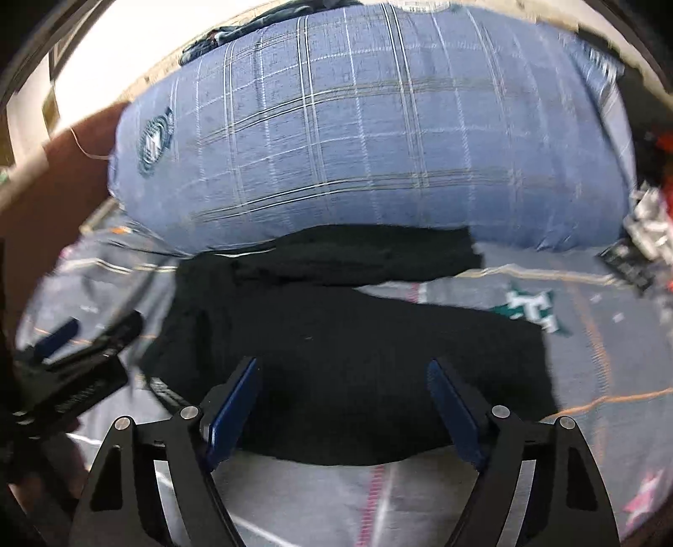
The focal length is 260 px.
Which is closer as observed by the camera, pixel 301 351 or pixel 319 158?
pixel 301 351

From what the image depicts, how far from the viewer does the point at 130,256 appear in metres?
0.454

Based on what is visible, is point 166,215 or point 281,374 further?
point 166,215

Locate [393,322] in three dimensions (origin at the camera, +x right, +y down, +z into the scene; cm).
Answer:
(5.4, 3.6, 27.1)

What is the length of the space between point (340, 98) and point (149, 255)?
0.527 meters

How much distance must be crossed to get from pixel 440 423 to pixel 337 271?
0.213m

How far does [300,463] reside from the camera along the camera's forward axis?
7.21 inches

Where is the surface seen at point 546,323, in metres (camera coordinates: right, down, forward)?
(0.234, 0.039, 0.227)

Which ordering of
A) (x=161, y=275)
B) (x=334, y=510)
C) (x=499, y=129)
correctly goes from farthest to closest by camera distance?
(x=161, y=275)
(x=499, y=129)
(x=334, y=510)

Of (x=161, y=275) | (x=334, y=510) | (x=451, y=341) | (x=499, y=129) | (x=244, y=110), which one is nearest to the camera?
(x=334, y=510)

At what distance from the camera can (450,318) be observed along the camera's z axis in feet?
0.856

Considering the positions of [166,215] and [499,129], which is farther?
[166,215]

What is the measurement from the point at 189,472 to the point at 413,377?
20.9 cm

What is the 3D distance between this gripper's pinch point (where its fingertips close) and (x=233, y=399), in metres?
0.063

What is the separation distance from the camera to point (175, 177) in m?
0.428

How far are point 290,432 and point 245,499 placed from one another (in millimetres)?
84

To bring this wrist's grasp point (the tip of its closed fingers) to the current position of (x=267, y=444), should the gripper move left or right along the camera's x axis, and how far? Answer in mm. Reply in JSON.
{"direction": "left", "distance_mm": 68}

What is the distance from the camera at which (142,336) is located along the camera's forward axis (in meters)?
0.332

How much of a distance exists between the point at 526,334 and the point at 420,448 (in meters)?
0.163

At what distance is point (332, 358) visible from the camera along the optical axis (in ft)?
0.826

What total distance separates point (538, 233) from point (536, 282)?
0.136 m

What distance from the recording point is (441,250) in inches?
13.60

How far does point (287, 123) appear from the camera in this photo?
0.351 meters

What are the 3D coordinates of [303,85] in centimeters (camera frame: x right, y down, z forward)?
(-6.3, -32.7, 31.7)

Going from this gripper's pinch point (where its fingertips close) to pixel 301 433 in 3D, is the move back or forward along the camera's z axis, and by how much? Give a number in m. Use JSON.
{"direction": "forward", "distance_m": 0.071}

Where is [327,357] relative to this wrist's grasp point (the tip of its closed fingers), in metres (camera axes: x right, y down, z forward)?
(-0.016, 0.031, 0.123)

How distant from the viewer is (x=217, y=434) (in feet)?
0.216
